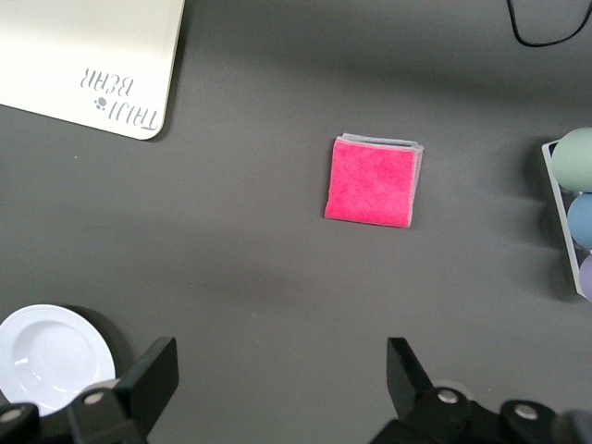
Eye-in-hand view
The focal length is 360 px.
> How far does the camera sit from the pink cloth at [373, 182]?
Roughly 50.1 cm.
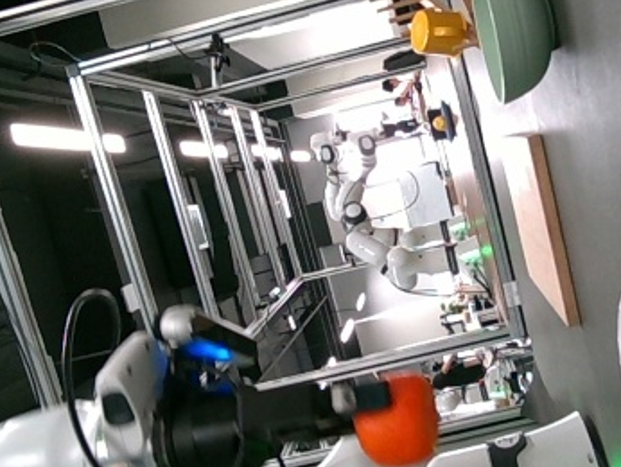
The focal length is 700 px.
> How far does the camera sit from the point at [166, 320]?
Roughly 54.7 cm.
